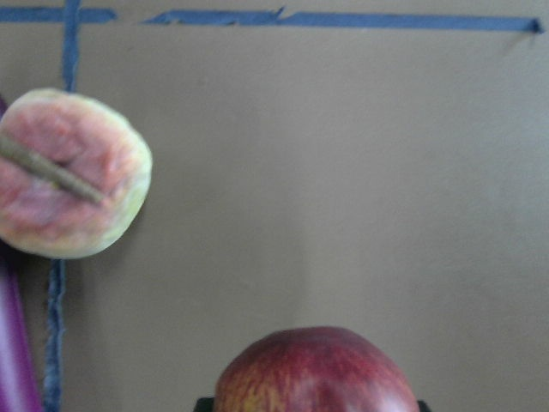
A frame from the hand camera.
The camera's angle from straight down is 8°.
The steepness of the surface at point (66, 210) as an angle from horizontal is 11°.
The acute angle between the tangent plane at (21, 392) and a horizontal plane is 61°.
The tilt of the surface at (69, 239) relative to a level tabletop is 38°.
